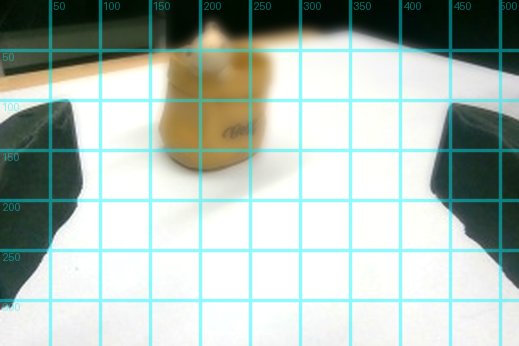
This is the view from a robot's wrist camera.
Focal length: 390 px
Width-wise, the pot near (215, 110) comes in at 7.5 cm.
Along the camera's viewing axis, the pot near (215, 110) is 27.2 cm out.
